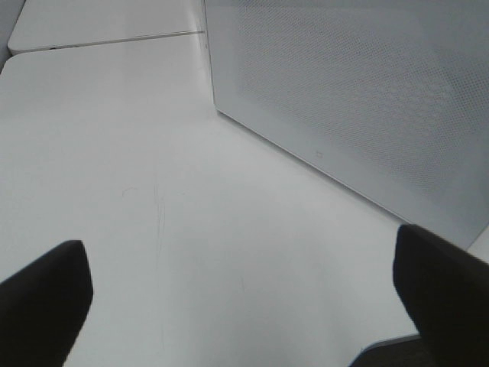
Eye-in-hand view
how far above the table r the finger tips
The drop is 24.9 centimeters.
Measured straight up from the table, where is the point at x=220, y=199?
It's 0.0 centimeters up.
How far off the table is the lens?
It's 36.1 centimeters up.
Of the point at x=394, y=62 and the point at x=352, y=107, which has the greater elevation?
It's the point at x=394, y=62.
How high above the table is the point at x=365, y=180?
It's 4.1 centimeters up.
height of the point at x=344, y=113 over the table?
It's 11.5 centimeters up.
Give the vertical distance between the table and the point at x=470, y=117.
It's 17.2 centimeters up.
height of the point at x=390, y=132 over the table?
Its height is 12.2 centimeters.
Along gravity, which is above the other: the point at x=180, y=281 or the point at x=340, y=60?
It's the point at x=340, y=60.
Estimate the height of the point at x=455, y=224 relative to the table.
It's 5.9 centimeters up.
